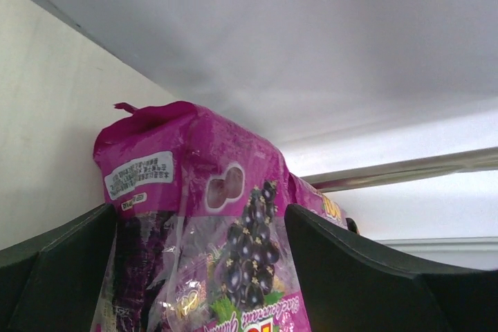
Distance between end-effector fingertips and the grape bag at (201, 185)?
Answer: 0.025 m.
